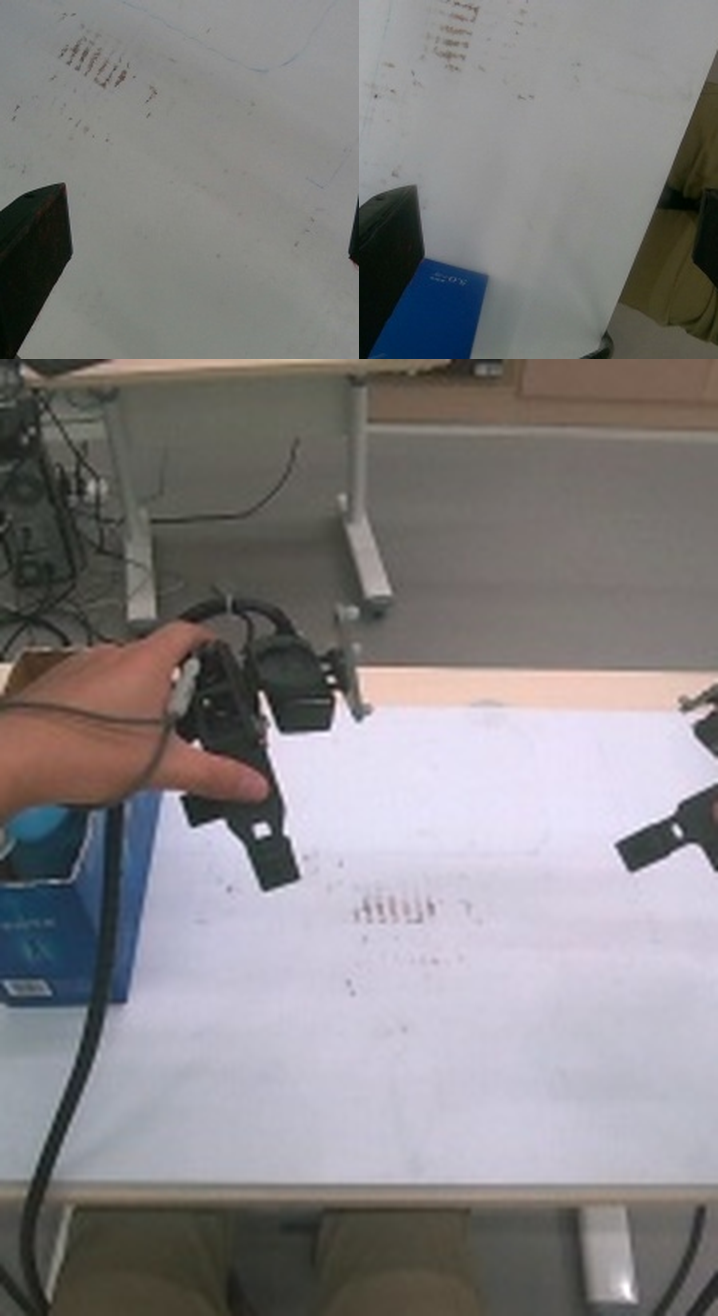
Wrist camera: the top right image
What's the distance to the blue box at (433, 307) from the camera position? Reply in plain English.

That's 25.5 centimeters.

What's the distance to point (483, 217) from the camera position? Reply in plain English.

That's 32.7 centimeters.

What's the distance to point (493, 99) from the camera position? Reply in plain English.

That's 30.9 centimeters.

